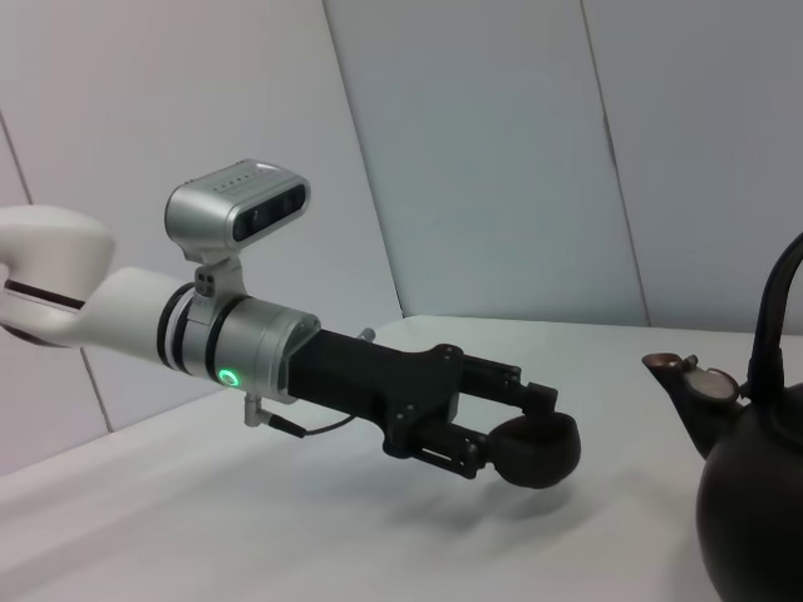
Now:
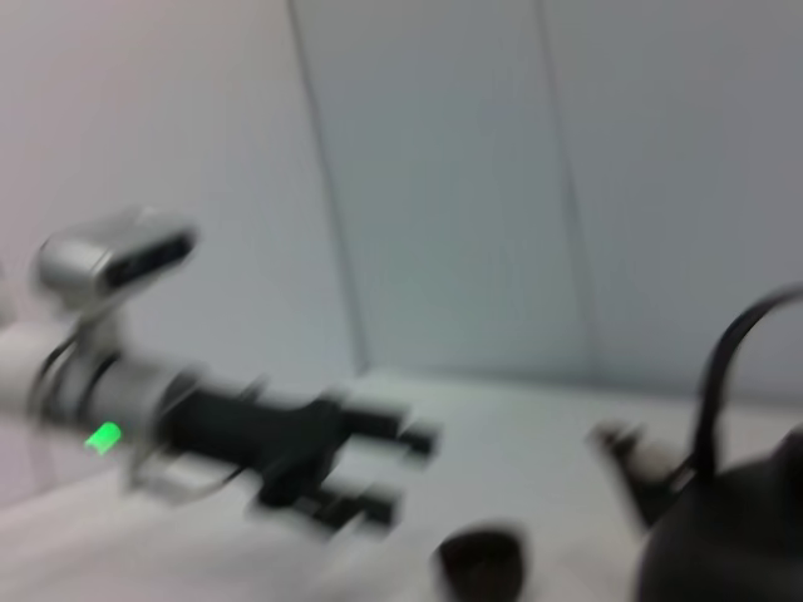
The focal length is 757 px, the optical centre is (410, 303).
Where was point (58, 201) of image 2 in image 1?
[95, 156]
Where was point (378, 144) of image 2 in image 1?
[410, 86]
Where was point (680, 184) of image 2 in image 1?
[726, 114]
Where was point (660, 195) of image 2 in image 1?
[705, 125]
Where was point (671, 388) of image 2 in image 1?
[717, 324]
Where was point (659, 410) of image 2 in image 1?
[704, 347]
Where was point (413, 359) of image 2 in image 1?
[451, 304]
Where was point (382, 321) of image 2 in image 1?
[419, 268]
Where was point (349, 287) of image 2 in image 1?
[385, 235]
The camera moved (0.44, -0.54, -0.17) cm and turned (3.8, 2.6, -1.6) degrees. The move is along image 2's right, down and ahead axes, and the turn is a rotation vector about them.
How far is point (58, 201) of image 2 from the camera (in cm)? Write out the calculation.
In image 1: (95, 156)
Lens distortion: small
With the camera's turn undone = (95, 156) rotated by (-3.8, -2.6, 1.6) degrees = (61, 196)
Parallax in y = 196 − 201 = -5 px, too small to triangulate
Depth by eye ≈ 80.0 cm
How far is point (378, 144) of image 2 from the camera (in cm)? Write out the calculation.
In image 1: (410, 86)
Lens distortion: small
With the camera's turn undone = (410, 86) rotated by (-3.8, -2.6, 1.6) degrees = (381, 139)
Parallax in y = 139 − 144 = -5 px, too small to triangulate
Depth by eye ≈ 90.7 cm
